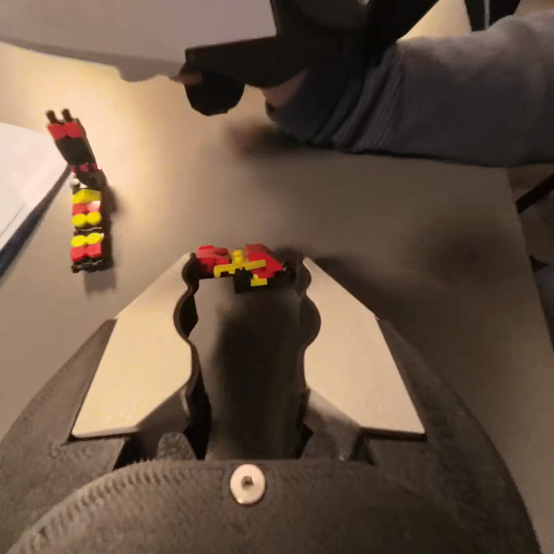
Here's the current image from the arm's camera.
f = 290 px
The depth of the surface at (539, 6) is 197 cm.
Along the camera's viewing axis, the grey table @ (372, 227) is 20 cm out.
The picture puts the surface at (483, 120) at a depth of 20 cm.
Looking at the surface at (418, 435) and the surface at (143, 312), the camera sits closer to the surface at (418, 435).
